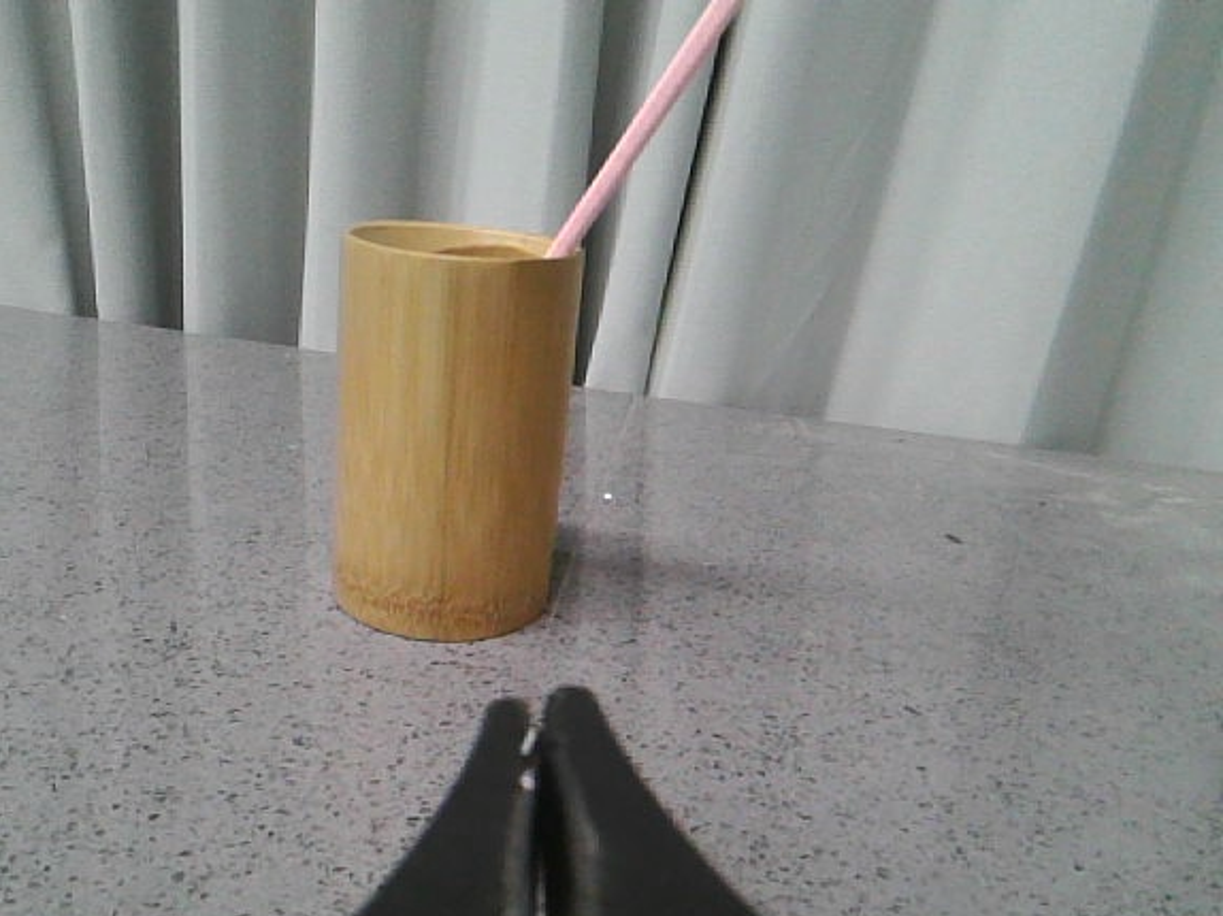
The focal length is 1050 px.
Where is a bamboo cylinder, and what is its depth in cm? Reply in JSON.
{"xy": [454, 431], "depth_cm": 32.4}
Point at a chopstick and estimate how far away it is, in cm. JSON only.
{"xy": [642, 124], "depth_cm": 31.8}
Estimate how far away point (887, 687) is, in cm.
35.3
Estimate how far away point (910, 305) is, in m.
0.673
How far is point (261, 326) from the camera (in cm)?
75.1
